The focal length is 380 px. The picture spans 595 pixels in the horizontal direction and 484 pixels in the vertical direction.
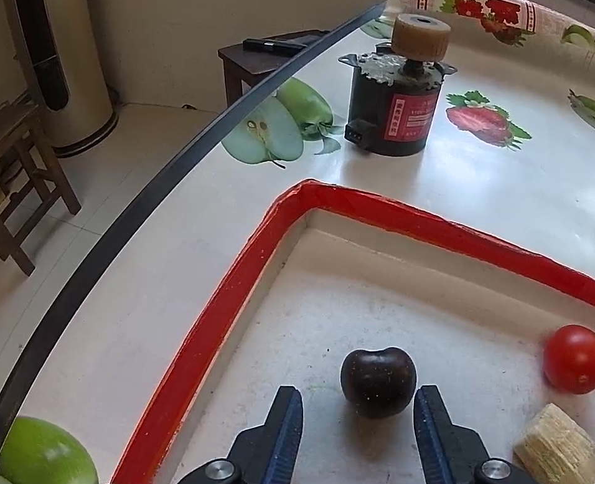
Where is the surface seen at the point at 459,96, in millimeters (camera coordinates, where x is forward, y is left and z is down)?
(315, -142, -140)

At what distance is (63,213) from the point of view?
1.34 meters

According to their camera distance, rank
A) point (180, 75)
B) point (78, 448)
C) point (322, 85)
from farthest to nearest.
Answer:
point (180, 75) → point (322, 85) → point (78, 448)

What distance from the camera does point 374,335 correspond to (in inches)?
6.34

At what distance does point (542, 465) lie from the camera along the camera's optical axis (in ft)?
0.33

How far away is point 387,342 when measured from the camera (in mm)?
159

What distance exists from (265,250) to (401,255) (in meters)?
0.07

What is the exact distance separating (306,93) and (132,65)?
1.80 m

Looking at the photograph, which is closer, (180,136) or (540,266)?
(540,266)

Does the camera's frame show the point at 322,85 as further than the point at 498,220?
Yes

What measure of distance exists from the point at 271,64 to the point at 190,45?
738 millimetres

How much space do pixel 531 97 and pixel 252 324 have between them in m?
0.36

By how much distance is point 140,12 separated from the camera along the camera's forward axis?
4.567ft

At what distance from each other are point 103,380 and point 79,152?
1832 millimetres

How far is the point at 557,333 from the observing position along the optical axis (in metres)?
0.14

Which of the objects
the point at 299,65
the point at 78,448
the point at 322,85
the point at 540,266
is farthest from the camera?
the point at 299,65

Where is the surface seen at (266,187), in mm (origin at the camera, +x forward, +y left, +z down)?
(217, 18, -31)

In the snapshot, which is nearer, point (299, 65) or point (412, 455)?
point (412, 455)

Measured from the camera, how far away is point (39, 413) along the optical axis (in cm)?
12.0

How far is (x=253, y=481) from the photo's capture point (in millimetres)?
72

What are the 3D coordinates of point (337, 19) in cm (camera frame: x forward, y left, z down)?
(119.3, -10.9, -79.3)

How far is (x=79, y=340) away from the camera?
14.0 cm

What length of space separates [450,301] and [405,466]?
82mm
